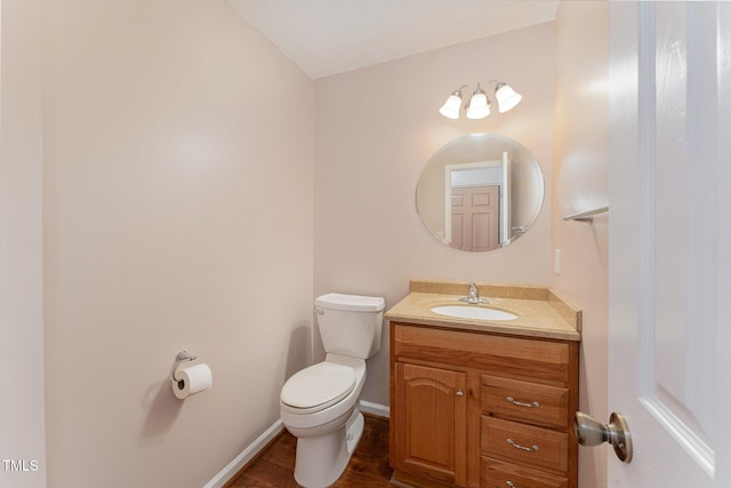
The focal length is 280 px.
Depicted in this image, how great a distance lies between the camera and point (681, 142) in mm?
323

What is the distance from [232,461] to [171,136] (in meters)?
1.62

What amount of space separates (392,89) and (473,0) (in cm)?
65

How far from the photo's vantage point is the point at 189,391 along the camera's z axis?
3.72ft

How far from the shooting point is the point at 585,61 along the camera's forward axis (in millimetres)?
1084

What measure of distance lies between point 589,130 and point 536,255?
0.82 meters

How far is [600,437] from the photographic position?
465mm

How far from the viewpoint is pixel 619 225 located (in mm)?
479

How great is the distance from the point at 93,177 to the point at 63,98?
0.79 ft

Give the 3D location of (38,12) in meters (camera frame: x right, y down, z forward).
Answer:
(-0.93, -0.66, 0.80)

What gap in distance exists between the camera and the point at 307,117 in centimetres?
211

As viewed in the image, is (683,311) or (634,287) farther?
(634,287)

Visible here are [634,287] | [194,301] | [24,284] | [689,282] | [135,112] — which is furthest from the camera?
[194,301]

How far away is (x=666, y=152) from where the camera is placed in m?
0.35

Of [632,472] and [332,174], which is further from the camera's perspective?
[332,174]

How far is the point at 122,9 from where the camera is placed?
1.02 metres

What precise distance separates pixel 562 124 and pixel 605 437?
145cm

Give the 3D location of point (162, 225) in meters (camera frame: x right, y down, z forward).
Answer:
(-0.84, -0.08, 1.17)

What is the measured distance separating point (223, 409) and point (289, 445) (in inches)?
21.7

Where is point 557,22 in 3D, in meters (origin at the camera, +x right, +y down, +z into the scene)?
(1.03, -1.19, 1.51)

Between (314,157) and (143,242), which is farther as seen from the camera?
(314,157)

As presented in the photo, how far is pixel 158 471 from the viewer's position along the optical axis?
114 centimetres

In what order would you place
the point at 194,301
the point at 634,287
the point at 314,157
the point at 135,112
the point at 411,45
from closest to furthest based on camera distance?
the point at 634,287
the point at 135,112
the point at 194,301
the point at 411,45
the point at 314,157
